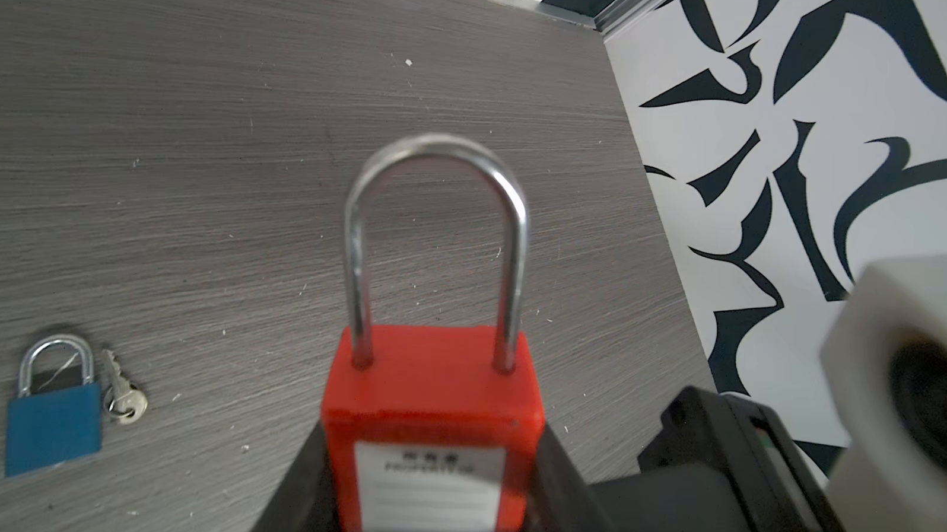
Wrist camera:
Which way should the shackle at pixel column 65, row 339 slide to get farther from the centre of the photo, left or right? left
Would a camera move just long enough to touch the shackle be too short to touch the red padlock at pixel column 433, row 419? no
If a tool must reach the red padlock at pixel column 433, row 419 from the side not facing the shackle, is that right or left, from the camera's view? right
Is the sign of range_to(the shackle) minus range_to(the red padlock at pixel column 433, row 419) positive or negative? positive
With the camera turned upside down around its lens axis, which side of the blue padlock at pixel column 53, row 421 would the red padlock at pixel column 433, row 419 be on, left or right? left
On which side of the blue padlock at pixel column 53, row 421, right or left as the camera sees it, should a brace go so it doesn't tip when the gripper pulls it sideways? right
